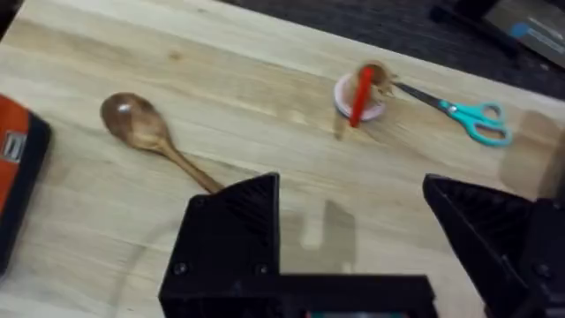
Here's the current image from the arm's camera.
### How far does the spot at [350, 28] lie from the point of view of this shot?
1.775 meters

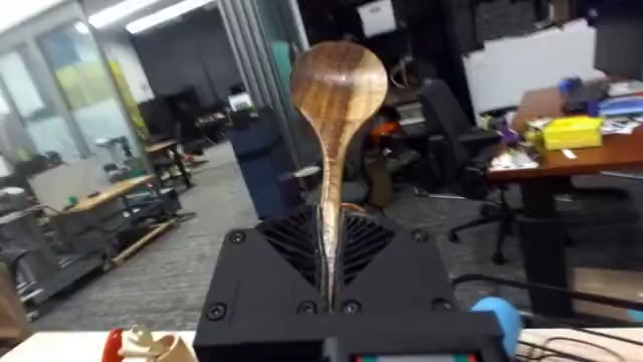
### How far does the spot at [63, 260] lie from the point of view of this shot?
3.563 meters

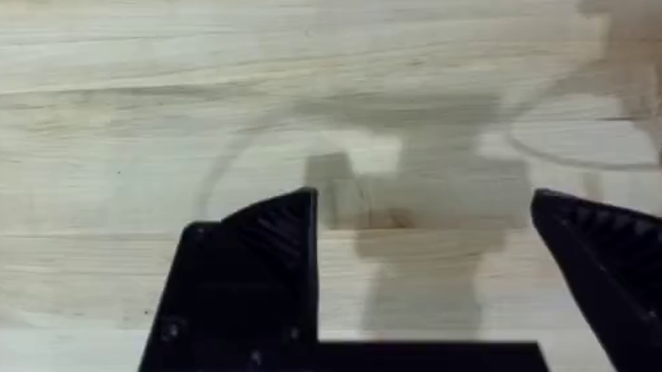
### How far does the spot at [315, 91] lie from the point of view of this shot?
0.435 meters

